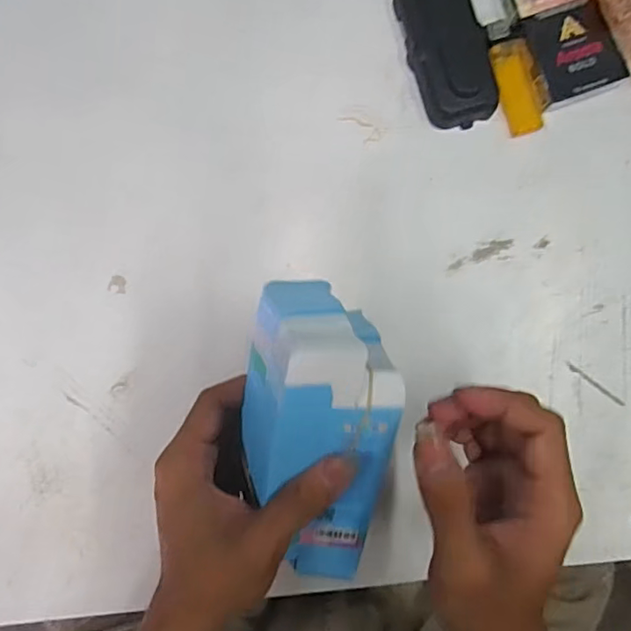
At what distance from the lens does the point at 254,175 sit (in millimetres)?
410

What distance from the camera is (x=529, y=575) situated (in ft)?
0.848

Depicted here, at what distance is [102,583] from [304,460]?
0.218 metres

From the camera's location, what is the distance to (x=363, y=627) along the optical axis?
0.426m

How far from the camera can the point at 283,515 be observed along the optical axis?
0.879ft

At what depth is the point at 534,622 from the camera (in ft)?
0.862

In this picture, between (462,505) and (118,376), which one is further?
(118,376)

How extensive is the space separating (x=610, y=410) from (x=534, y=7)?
0.291 metres

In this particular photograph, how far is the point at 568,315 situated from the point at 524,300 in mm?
33

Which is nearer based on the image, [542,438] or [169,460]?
[542,438]

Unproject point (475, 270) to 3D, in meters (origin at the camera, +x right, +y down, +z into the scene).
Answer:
(0.115, -0.031, 0.418)

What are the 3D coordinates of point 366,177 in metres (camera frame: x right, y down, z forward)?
(0.035, -0.098, 0.415)

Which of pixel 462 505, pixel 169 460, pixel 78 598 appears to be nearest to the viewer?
pixel 462 505

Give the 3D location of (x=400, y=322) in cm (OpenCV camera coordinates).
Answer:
(6.0, 0.6, 41.3)

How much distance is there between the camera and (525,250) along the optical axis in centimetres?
42.3

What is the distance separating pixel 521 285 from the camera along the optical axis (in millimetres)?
421

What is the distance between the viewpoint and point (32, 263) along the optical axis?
39.6 centimetres

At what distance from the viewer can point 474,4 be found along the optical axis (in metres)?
0.418

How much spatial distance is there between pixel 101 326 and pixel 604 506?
0.387 metres

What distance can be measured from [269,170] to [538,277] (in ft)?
0.690

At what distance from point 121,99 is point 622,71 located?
1.173 ft

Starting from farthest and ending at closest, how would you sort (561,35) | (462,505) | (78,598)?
1. (561,35)
2. (78,598)
3. (462,505)
